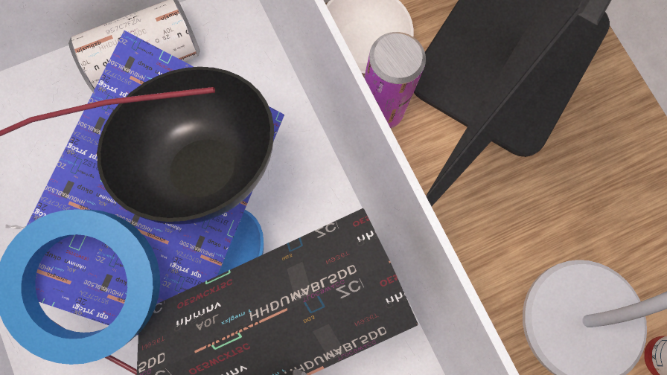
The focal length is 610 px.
Q: What distance separates the bowl @ (x=187, y=146) from the camera? [millimeters]
A: 523
Q: From the camera's point of view, is the spot at (x=202, y=130) or the spot at (x=161, y=41) farther away?
A: spot at (x=161, y=41)
Q: Where along the depth axis is the can @ (x=144, y=24), counting from the camera? [millimeters]
A: 631
Q: How far is the spot at (x=428, y=82) from where the picture was taken? [millimeters]
A: 694
Q: Is the spot at (x=613, y=372) less than 300 mm away from where the picture was taken? Answer yes or no.
A: No.
Q: which one is more distant the spot at (x=104, y=354) or the spot at (x=455, y=111)
A: spot at (x=455, y=111)
